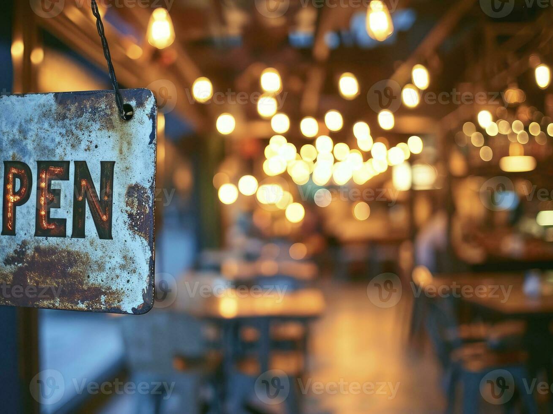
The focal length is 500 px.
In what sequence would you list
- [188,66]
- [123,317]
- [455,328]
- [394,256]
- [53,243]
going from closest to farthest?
[53,243] < [123,317] < [455,328] < [188,66] < [394,256]

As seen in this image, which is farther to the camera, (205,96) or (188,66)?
(188,66)

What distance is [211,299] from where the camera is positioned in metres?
4.55

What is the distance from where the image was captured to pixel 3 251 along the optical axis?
0.99 metres

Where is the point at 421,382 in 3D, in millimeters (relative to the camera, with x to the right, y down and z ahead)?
(1369, 1661, 4795)

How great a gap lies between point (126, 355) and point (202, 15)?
124 inches

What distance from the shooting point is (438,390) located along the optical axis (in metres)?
4.57

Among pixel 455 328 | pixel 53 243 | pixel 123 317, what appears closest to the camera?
pixel 53 243

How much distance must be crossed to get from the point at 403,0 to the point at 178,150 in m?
5.27

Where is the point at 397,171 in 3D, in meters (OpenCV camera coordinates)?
(2.70, -0.79, 11.29)

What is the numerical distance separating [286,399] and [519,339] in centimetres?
198

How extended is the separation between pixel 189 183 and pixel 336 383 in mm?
5685

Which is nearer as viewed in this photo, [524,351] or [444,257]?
[524,351]

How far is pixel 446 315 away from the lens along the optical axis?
3929mm

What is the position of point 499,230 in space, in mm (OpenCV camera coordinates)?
(3801, 408, 8737)

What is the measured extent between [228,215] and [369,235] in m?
3.61

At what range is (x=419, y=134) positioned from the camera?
12.8 m

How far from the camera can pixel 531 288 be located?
418cm

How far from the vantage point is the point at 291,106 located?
9439 mm

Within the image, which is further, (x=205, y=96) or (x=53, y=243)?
(x=205, y=96)

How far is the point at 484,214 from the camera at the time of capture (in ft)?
36.7

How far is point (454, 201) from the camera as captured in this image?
703cm

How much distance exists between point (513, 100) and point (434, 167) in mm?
6846
